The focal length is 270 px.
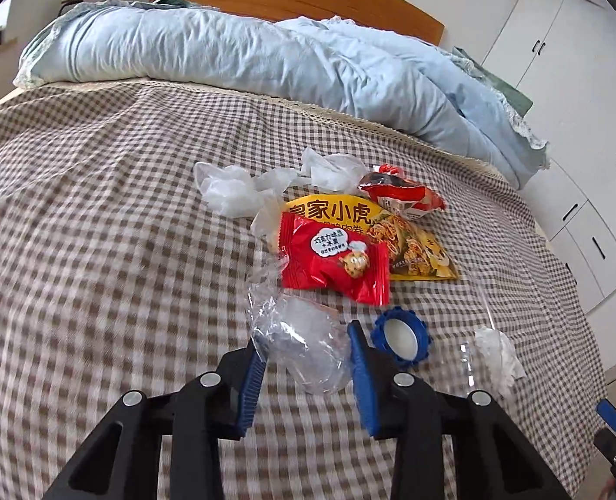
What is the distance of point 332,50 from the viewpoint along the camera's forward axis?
0.43 m

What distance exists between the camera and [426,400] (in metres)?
0.06

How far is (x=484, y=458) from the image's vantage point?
38 millimetres

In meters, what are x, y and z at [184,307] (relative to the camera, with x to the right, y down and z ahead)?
(-0.076, 0.035, 0.149)

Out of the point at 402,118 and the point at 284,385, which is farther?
the point at 402,118

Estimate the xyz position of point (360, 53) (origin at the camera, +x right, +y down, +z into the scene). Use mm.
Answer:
(106, -402, 430)

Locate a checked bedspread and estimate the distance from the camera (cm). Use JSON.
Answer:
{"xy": [92, 232], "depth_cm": 14.6}

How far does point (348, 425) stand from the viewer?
0.476 feet

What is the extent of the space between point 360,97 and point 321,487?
520 mm

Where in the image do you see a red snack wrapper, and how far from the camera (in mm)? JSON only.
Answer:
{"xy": [335, 258], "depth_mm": 198}

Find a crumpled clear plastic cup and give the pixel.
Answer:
[304,348]

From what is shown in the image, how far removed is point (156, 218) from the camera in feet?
0.57

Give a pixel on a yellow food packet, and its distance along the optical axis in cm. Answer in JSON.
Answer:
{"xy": [401, 240], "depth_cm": 26.0}

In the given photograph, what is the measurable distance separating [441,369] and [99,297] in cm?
26.8

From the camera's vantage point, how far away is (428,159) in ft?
1.61

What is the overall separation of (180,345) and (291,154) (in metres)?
0.28

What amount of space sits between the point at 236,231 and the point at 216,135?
17.3 centimetres

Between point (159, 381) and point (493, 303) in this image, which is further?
point (493, 303)

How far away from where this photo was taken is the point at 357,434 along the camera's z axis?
14.3 cm

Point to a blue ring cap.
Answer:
[401, 338]

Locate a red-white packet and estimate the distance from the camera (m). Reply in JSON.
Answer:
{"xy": [401, 192], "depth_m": 0.267}

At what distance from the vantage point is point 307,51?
39.2 centimetres
